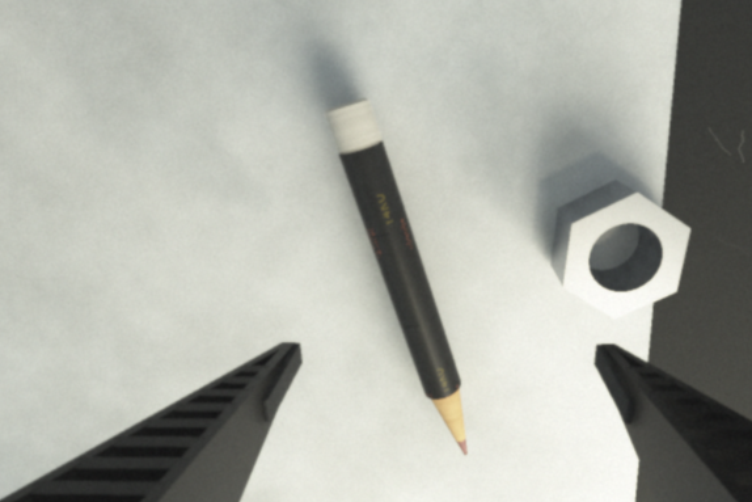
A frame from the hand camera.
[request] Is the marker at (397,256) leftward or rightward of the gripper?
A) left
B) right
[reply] A
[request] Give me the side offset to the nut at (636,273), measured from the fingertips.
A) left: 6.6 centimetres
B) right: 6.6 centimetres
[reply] B
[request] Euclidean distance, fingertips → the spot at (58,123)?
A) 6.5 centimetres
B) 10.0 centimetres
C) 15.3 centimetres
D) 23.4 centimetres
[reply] C
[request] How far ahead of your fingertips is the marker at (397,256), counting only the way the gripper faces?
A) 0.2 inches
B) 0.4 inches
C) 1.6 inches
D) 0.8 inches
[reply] C
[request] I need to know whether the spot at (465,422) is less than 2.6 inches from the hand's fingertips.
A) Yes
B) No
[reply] B
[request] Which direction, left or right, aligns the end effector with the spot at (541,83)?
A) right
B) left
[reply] A
